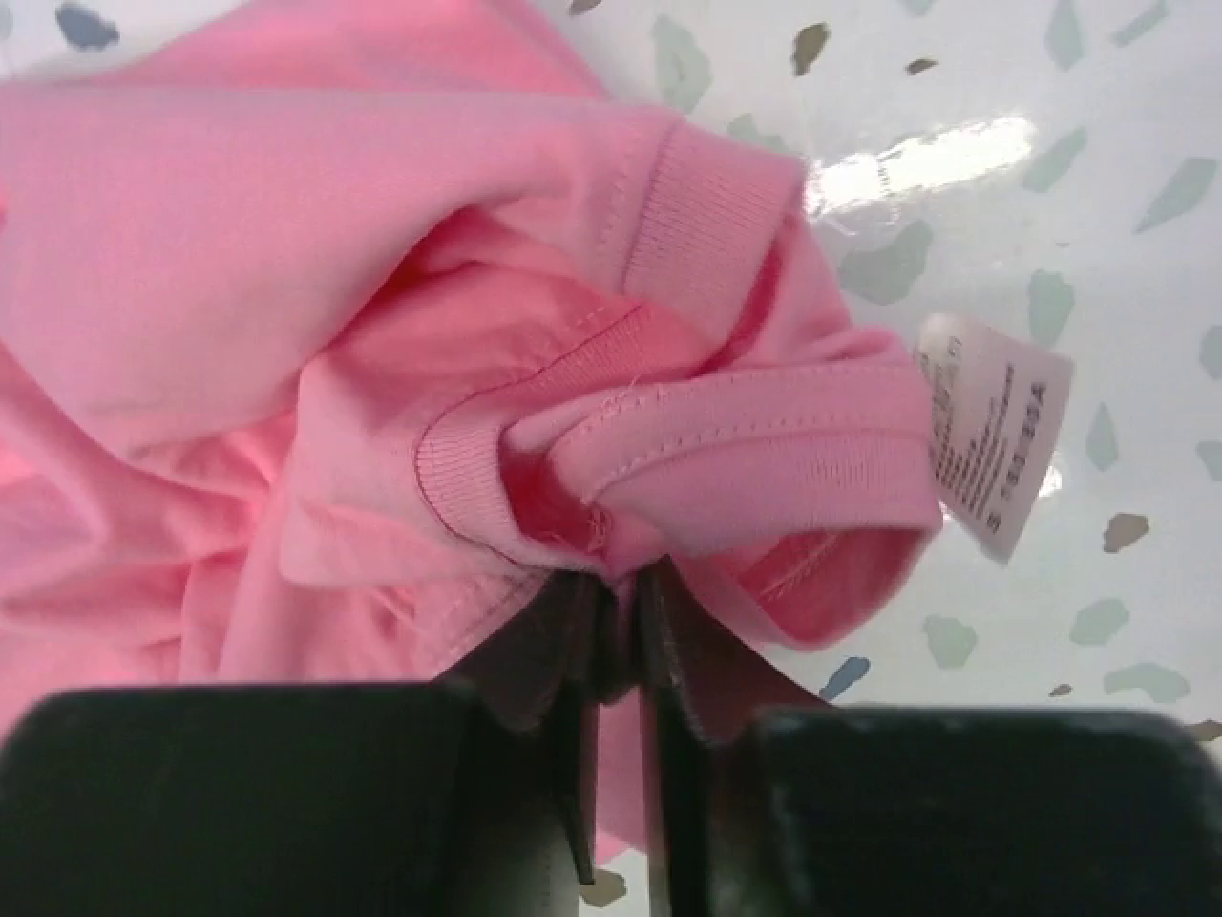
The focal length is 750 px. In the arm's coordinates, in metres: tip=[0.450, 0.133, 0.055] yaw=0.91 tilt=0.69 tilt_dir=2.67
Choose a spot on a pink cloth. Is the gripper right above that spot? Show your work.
Pink cloth: pixel (392, 325)
Going straight down, the gripper lands at: (646, 509)
Error right in the image: about -0.045 m
Error up in the image: about 0.046 m
Image right, in the arm's axes = (cos(yaw), sin(yaw)) = (cos(0.91), sin(0.91)) = (0.614, 0.790)
Image up, in the arm's axes = (-sin(yaw), cos(yaw)) = (-0.790, 0.614)
Move = error right * image right + error up * image up = -0.045 * (0.614, 0.790) + 0.046 * (-0.790, 0.614) = (-0.064, -0.007) m
Target = tip + move = (0.450, 0.133) + (-0.064, -0.007) = (0.386, 0.126) m
Length of the move = sqrt((-0.064)^2 + (-0.007)^2) = 0.064 m
Lined up (within 0.02 m)? 0.064 >= 0.02, so no
